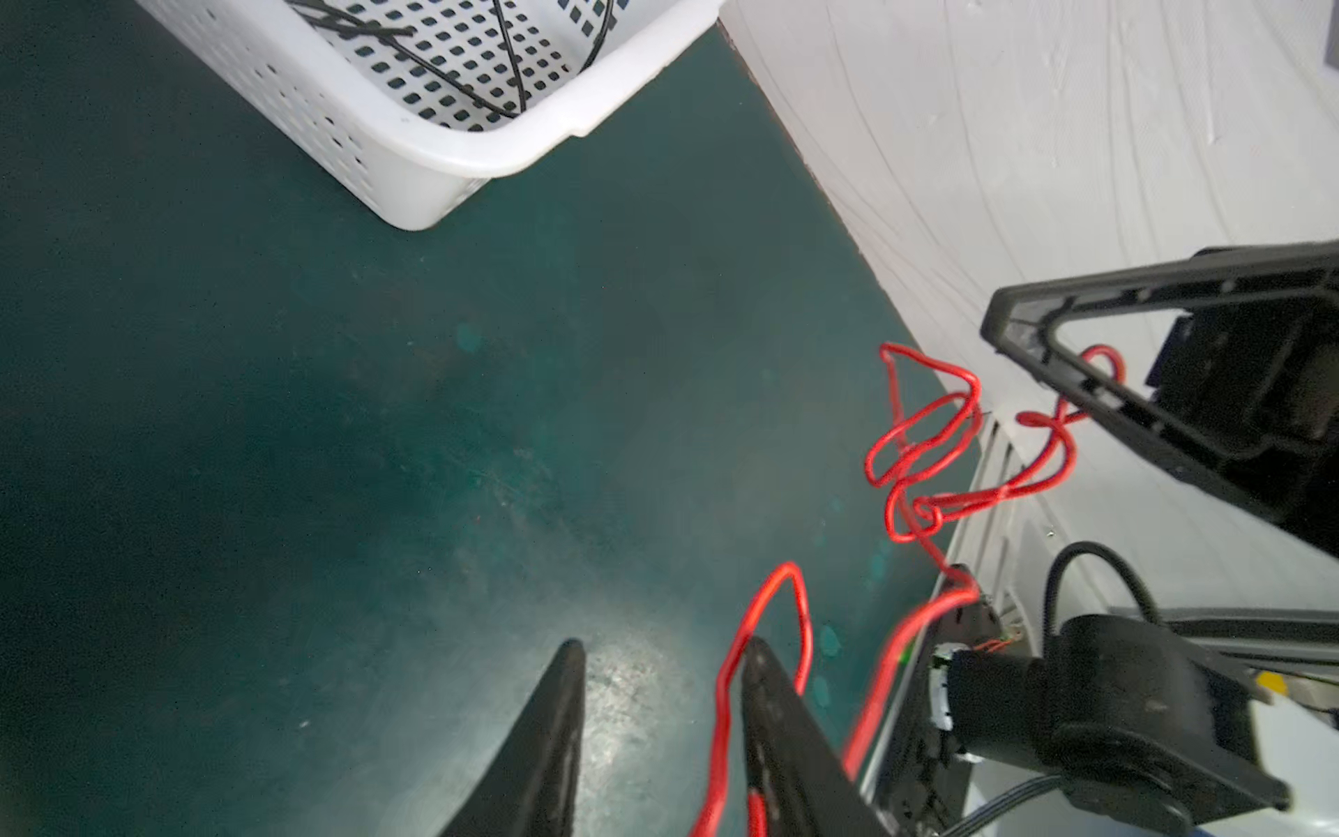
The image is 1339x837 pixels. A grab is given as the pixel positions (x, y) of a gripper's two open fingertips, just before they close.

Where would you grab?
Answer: [[759, 564], [773, 610]]

